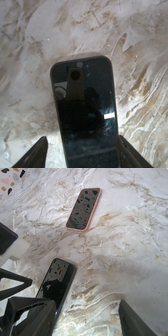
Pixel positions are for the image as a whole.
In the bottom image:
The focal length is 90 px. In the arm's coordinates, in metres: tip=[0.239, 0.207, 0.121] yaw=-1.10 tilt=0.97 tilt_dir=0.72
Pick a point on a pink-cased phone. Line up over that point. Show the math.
Pink-cased phone: at (84, 210)
Where the gripper would land: (104, 302)
Error right in the picture ~ -0.039 m
Error up in the picture ~ 0.231 m
Picture right, in the arm's axes = (cos(yaw), sin(yaw)) = (cos(-1.10), sin(-1.10)) = (0.454, -0.891)
Picture up, in the arm's axes = (-sin(yaw), cos(yaw)) = (0.891, 0.454)
Move = error right * picture right + error up * picture up = -0.039 * (0.454, -0.891) + 0.231 * (0.891, 0.454) = (0.188, 0.140) m
Goal = tip + move = (0.239, 0.207) + (0.188, 0.140) = (0.427, 0.347) m
Distance to move = sqrt(0.188**2 + 0.140**2) = 0.234 m
Lined up before the move (within 0.02 m)? 0.234 >= 0.02, so no
